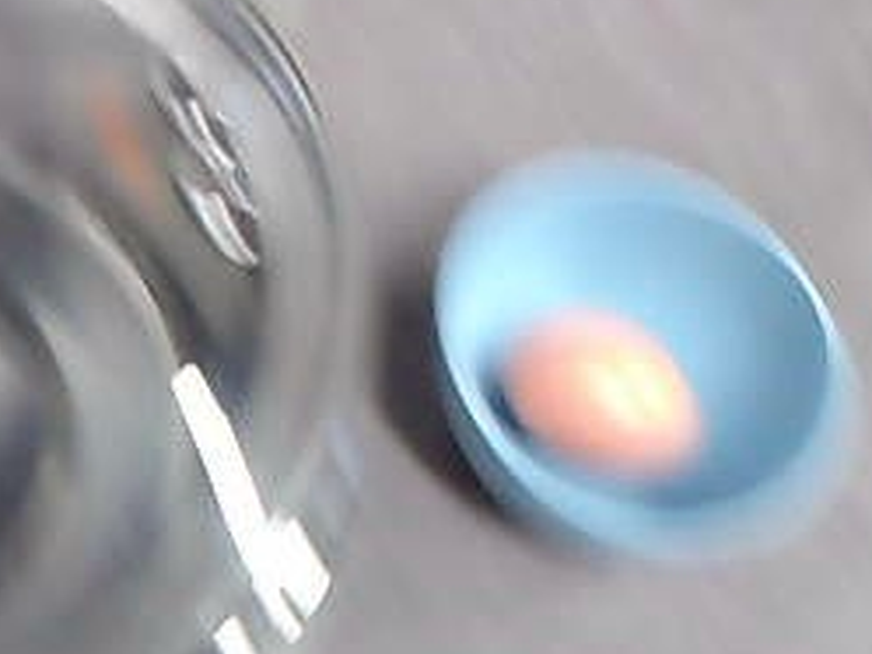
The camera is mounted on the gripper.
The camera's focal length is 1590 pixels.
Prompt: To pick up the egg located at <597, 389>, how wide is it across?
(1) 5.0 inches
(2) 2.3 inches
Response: (2)

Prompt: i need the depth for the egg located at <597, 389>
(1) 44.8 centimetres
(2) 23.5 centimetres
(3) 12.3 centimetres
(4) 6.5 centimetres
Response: (1)

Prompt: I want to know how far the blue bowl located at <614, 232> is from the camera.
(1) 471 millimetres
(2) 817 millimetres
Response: (1)

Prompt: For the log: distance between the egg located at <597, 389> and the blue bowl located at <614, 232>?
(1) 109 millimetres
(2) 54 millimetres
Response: (2)

